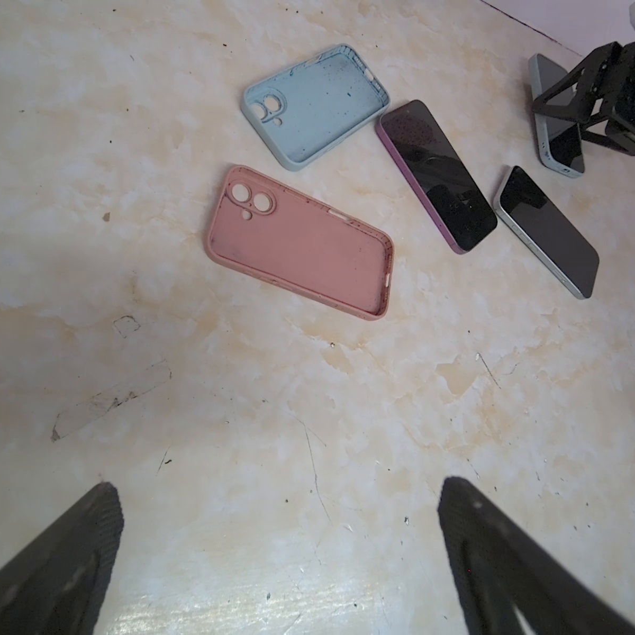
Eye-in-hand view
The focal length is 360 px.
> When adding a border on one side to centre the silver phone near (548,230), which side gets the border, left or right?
right
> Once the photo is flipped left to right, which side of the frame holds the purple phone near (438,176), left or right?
left
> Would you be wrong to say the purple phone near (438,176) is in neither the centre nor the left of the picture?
no
